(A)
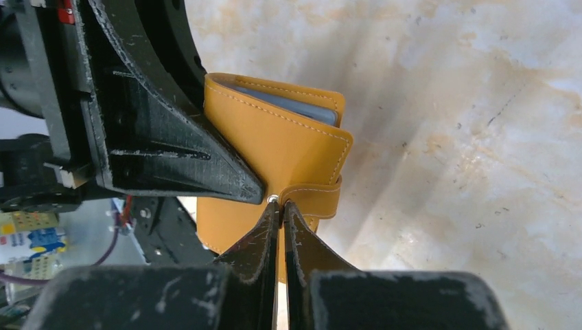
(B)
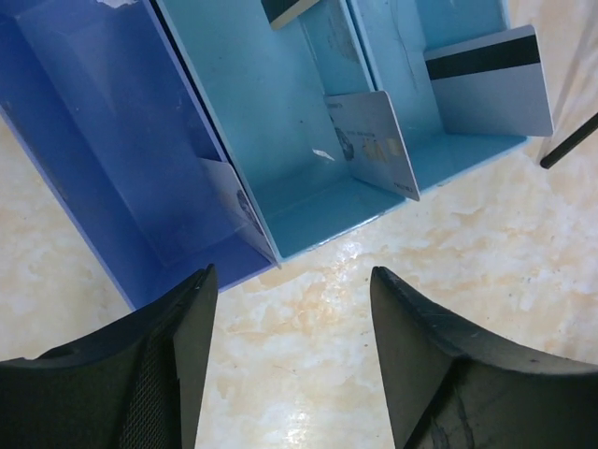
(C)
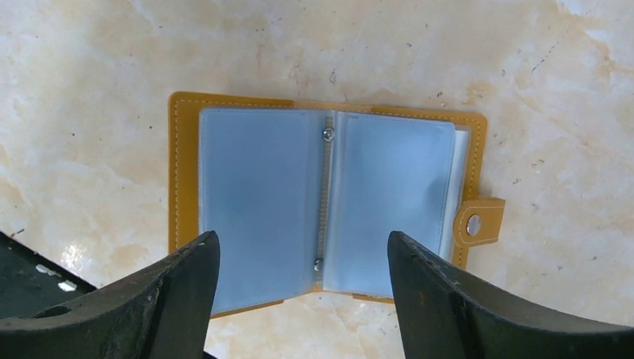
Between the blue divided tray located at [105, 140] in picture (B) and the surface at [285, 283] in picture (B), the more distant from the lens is the surface at [285, 283] in picture (B).
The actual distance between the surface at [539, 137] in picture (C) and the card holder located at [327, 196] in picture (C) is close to 11 centimetres.
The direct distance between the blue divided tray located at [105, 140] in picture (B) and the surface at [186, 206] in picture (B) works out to 6 centimetres.
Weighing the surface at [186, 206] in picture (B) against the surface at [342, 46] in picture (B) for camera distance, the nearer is the surface at [342, 46] in picture (B).
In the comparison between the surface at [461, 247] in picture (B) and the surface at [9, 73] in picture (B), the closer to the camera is the surface at [9, 73] in picture (B).
